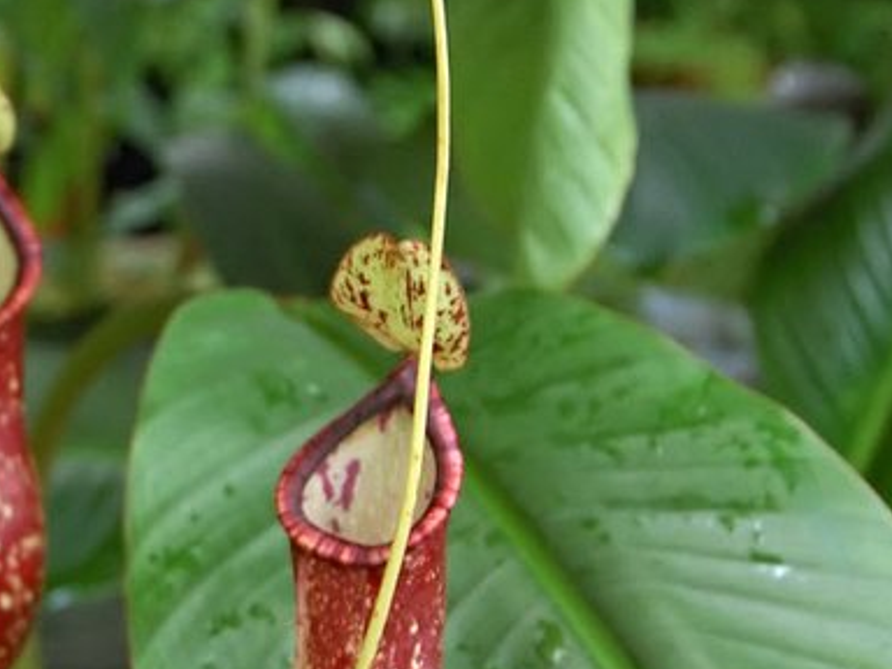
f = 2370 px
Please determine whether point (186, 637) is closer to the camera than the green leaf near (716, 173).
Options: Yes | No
Yes
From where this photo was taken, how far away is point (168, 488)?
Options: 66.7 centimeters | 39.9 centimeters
66.7 centimeters
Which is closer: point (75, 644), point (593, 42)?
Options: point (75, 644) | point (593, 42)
point (593, 42)
